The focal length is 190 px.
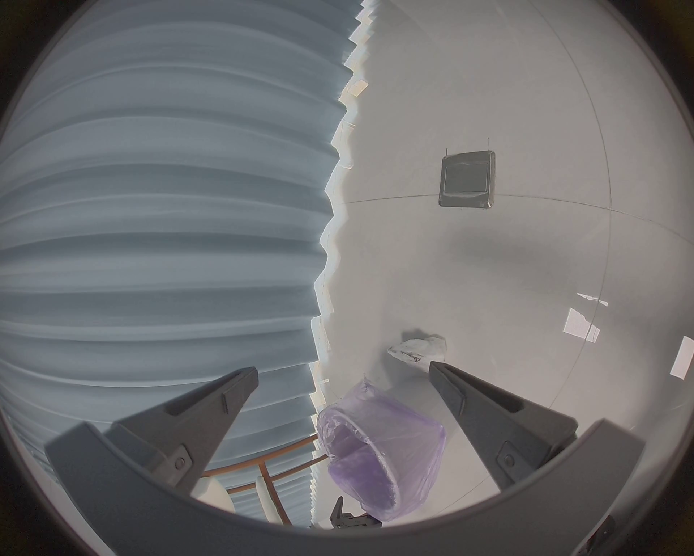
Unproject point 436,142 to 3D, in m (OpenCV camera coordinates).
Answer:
(0.212, -0.315, 0.350)

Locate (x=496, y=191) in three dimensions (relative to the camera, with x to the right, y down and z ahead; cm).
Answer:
(27.7, -15.8, 26.6)

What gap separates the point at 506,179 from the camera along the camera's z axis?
24.7 cm

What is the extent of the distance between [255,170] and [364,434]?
2.320 ft

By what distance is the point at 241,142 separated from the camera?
0.43m

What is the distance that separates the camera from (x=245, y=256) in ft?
1.75

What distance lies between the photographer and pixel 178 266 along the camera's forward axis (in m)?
0.43

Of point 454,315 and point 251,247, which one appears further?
point 251,247

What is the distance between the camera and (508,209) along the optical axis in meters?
0.25

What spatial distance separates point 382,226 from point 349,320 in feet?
1.12

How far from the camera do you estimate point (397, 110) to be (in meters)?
0.42

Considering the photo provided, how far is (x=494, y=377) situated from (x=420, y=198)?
0.42 meters

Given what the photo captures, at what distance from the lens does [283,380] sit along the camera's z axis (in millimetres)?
773

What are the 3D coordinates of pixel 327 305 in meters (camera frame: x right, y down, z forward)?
(-0.079, 0.117, 0.779)

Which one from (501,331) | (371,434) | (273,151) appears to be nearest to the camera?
(371,434)

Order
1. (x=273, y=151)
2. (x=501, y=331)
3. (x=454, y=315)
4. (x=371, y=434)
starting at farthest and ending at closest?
1. (x=273, y=151)
2. (x=454, y=315)
3. (x=501, y=331)
4. (x=371, y=434)

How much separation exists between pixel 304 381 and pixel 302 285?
0.47 meters

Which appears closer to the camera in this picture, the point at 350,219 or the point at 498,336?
the point at 498,336

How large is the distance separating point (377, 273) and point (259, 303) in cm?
43.0

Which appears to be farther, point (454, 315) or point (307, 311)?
point (307, 311)

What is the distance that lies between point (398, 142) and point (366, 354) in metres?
0.65

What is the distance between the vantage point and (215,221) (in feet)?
1.56

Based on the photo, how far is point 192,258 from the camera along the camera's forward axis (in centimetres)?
44.1
